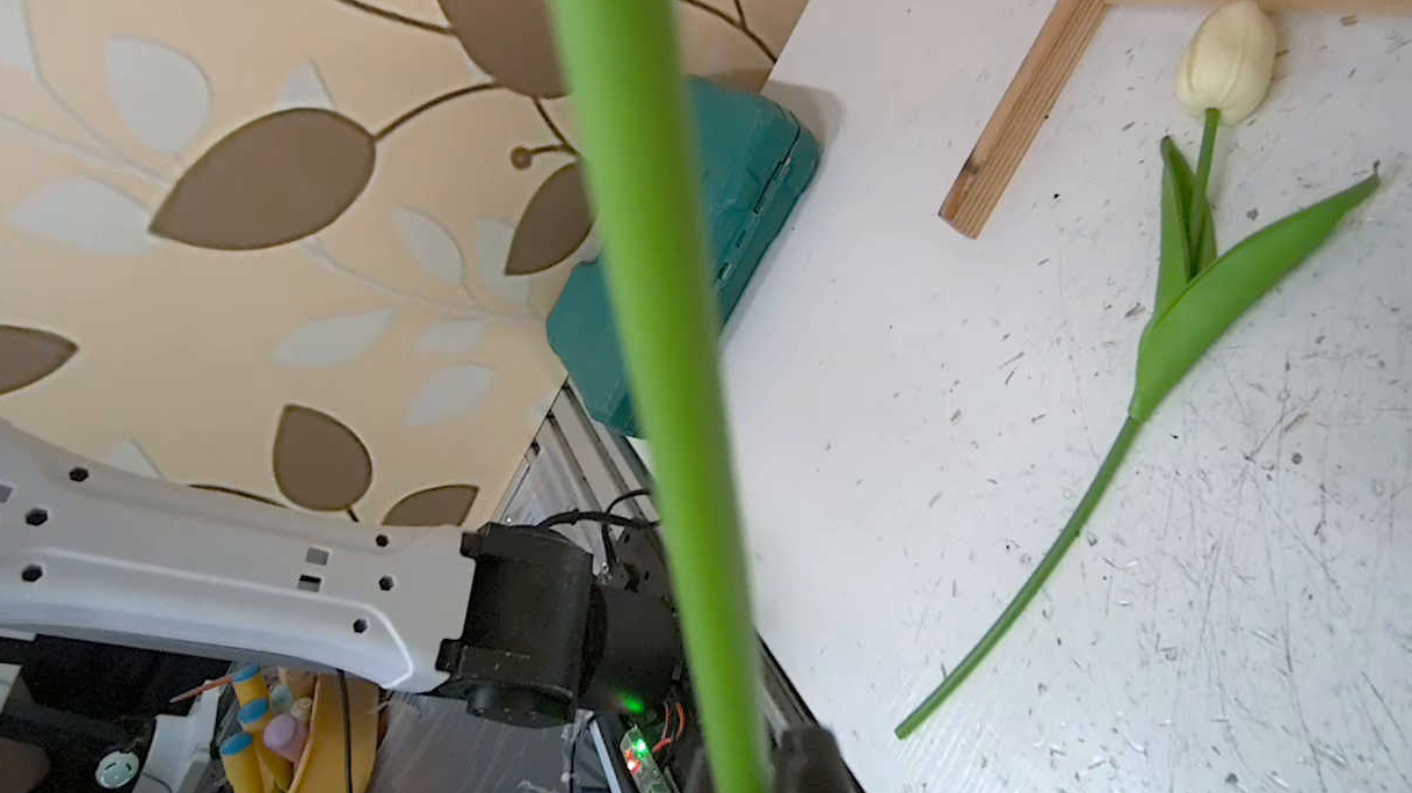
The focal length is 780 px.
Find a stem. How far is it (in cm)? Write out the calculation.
Position in the image: (1134, 421)
Edges: (914, 732), (1139, 429)
Apparent size = √((1139 - 914)² + (732 - 429)²) = 377 px
Real size ≈ 15.3 cm
Depth = focal length · real size / apparent size = 780 · 15.3 / 377 = 31.7 cm
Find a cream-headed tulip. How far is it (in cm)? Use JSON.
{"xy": [1226, 67], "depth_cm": 30.5}
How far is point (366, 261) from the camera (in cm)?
60.4
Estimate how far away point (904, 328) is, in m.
0.427
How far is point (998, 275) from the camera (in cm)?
39.2
